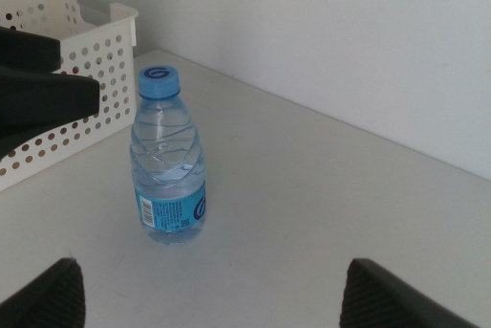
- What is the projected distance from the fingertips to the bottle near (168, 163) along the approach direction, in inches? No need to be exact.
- 9 inches
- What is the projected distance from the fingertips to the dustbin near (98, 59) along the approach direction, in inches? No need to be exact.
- 16 inches
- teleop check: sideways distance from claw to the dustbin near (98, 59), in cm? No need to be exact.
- left by 11 centimeters
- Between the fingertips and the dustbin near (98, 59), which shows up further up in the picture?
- the dustbin near (98, 59)
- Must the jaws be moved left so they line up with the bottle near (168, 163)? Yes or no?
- yes
